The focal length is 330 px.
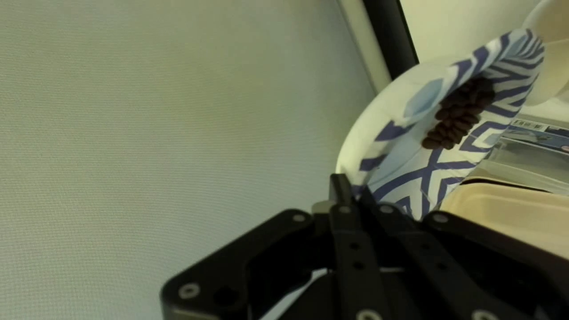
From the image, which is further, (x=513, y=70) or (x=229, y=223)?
(x=229, y=223)

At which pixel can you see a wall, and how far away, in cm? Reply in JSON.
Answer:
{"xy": [155, 155], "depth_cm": 32.8}

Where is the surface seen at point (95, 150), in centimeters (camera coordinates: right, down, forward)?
(-17.4, -0.9, 29.7)

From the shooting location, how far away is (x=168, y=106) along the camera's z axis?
331 mm

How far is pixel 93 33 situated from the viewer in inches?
11.37

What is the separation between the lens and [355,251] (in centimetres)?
9.4

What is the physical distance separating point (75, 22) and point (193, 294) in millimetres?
295

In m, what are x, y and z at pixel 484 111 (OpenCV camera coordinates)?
(0.115, -0.029, 0.190)

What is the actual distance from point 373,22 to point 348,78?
8.2 cm

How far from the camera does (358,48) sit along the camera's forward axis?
18.53 inches

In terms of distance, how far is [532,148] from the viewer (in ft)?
1.052

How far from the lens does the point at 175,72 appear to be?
332 millimetres

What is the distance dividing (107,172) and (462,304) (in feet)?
1.020

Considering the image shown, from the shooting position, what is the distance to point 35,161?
272mm

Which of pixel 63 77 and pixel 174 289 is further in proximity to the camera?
pixel 63 77

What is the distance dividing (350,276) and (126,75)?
30.0 centimetres

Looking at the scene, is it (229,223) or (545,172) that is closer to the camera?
(545,172)

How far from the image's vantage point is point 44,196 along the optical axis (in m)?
0.278
